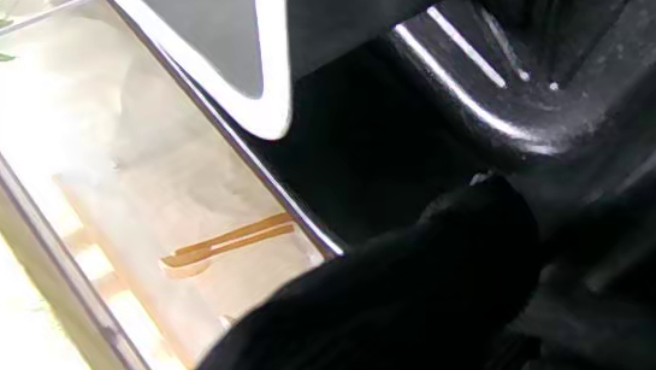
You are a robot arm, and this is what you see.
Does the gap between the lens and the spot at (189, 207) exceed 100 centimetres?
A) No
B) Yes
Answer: A
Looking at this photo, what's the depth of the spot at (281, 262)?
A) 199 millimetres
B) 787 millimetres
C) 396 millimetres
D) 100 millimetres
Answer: B
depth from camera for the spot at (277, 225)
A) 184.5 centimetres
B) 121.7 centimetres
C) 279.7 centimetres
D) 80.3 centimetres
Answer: D
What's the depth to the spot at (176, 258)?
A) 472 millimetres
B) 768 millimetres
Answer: B
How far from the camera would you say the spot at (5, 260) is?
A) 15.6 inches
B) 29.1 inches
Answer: B
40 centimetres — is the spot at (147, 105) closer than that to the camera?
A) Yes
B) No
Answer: B
